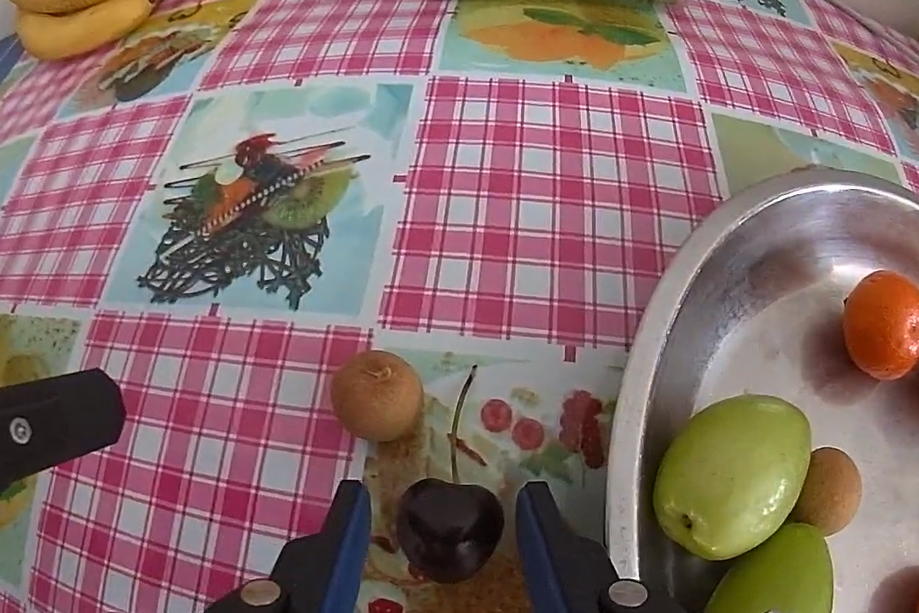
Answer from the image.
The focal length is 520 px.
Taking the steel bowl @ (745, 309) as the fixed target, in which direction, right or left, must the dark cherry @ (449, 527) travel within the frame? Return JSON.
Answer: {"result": "right"}
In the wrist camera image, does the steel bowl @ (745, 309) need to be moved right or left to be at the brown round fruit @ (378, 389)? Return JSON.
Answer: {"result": "left"}
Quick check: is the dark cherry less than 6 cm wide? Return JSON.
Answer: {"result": true}
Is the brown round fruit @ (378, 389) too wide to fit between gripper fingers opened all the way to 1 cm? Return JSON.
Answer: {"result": true}
